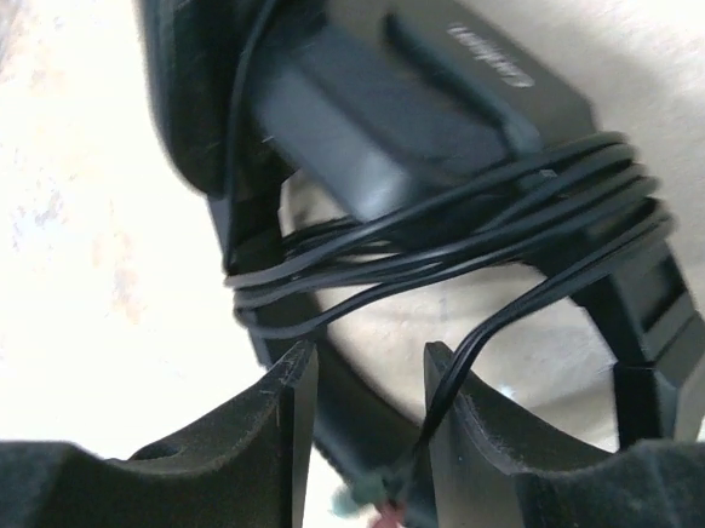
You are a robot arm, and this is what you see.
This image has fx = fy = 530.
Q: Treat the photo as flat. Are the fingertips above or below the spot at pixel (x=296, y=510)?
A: In the photo, the fingertips are above the spot at pixel (x=296, y=510).
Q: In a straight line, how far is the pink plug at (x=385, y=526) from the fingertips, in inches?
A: Close to 2 in.
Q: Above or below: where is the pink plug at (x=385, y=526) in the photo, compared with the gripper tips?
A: The pink plug at (x=385, y=526) appears below the gripper tips in the photo.
